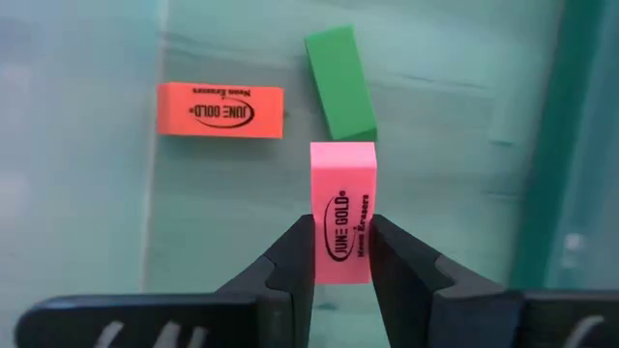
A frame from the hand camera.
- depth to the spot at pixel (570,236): 0.139 m
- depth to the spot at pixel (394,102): 0.140 m
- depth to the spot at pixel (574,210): 0.139 m
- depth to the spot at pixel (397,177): 0.145 m
